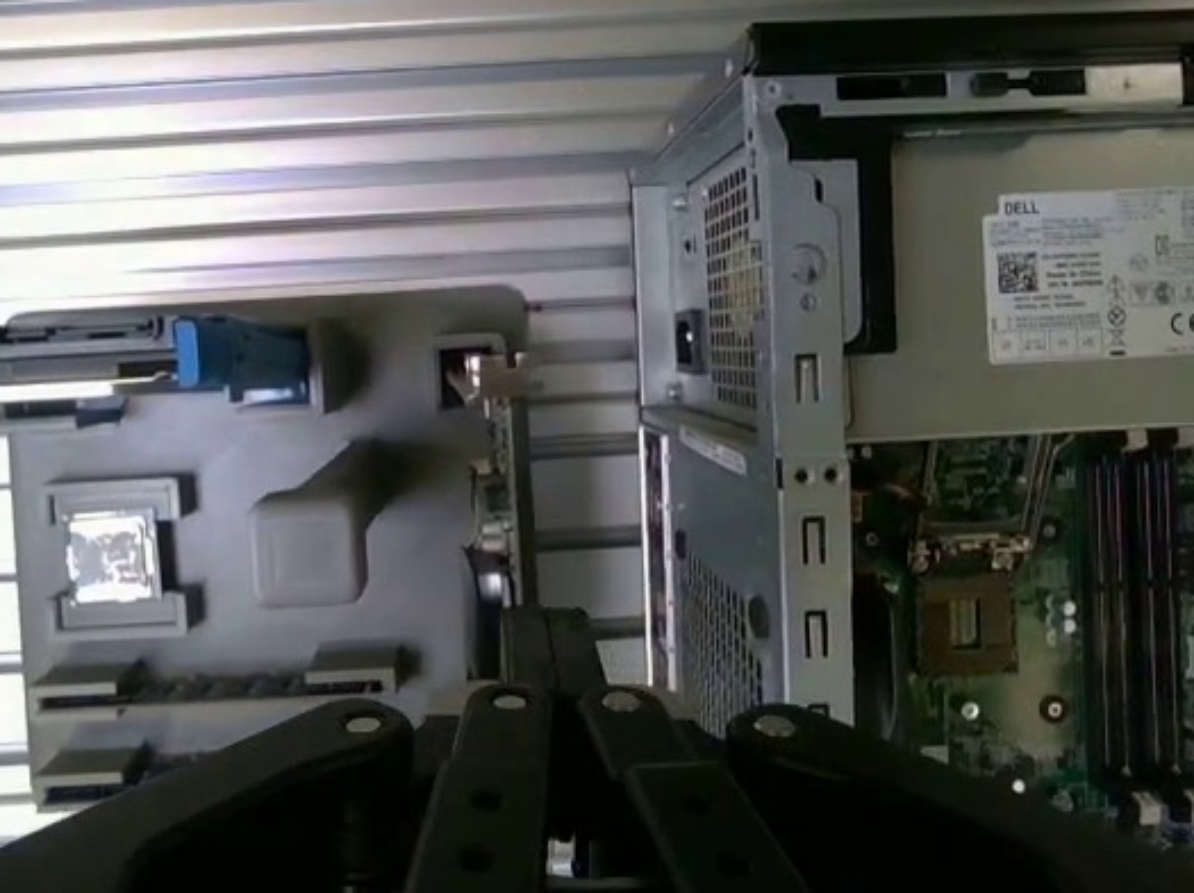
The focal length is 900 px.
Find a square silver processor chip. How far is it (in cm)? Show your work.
Pixel: (112, 564)
Endpoints: (67, 557), (158, 557)
Size in pixels = 158 - 67 = 91 px
Physical size ≈ 3.7 cm
Distance = focal length · physical size / size in pixels = 900 · 3.7 / 91 = 36.6 cm
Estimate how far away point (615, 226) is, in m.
0.376
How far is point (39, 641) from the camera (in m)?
0.374
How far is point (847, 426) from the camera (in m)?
0.223
